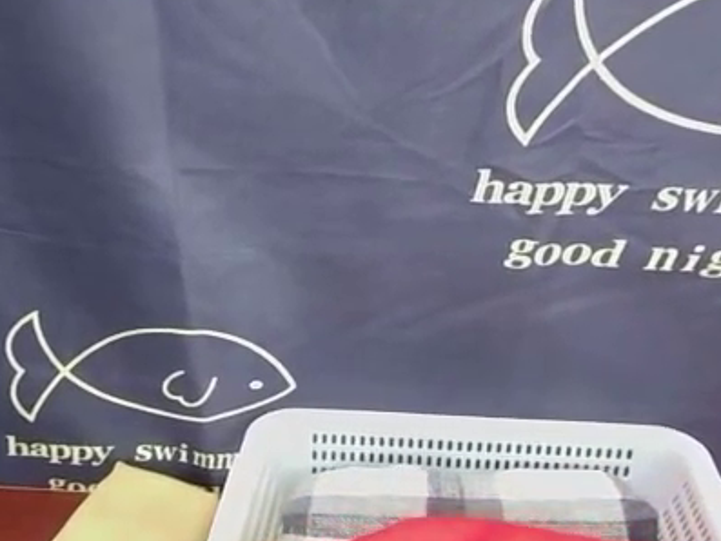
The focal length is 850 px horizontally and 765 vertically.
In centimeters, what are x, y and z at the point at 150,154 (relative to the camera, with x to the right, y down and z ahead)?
(-13.8, -8.4, 55.8)

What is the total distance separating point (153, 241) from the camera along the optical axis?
0.590 m

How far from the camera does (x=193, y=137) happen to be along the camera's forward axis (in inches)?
21.63

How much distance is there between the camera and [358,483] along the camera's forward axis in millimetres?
614

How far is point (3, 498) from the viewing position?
2.551 feet

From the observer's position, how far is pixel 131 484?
25.53 inches

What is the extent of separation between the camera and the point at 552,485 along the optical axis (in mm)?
616

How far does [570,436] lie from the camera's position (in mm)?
688

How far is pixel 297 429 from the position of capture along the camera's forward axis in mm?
679

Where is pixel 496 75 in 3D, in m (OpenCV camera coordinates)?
(0.078, -0.123, 0.505)

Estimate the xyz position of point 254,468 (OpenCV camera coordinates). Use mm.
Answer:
(-79, 165, 621)

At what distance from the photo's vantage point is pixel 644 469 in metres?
0.656
